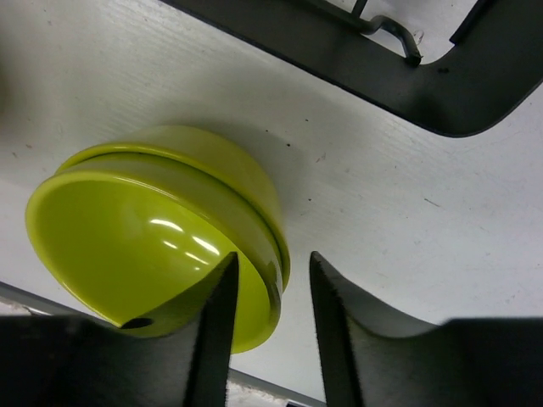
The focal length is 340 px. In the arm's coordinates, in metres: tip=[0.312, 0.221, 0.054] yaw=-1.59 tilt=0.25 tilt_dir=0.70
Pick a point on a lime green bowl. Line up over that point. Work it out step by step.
Lime green bowl: pixel (129, 228)
Where the gripper would land: (275, 248)
Gap right in the image ≈ -0.081 m
Gap up in the image ≈ -0.012 m (measured in the arm's xy plane; from this camera angle, the point appears above the landing spot)
Image right, in the arm's axes = (cos(yaw), sin(yaw)) = (cos(-1.59), sin(-1.59)) = (-0.019, -1.000)
Image up, in the arm's axes = (-sin(yaw), cos(yaw)) = (1.000, -0.019)
Move = gap right × image right + gap up × image up = -0.081 × (-0.019, -1.000) + (-0.012) × (1.000, -0.019) = (-0.010, 0.081) m
Target = tip + move = (0.312, 0.221) + (-0.010, 0.081) = (0.302, 0.302) m
Distance to move = √((-0.010)² + 0.081²) = 0.082 m
Lined up already (within 0.02 m)? 0.082 ≥ 0.02, so no
